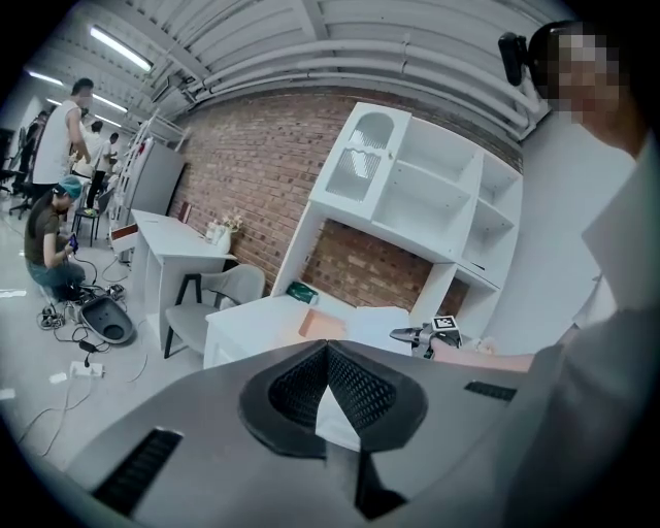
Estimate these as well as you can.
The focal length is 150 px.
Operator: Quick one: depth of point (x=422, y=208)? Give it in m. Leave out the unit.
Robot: 0.784
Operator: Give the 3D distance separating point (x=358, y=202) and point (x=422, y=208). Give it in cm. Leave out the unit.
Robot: 44.6
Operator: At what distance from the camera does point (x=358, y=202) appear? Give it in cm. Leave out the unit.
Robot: 62.7
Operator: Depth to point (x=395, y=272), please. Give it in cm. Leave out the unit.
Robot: 89.4
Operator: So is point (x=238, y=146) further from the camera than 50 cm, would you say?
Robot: Yes.
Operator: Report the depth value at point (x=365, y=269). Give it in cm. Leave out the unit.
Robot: 94.0
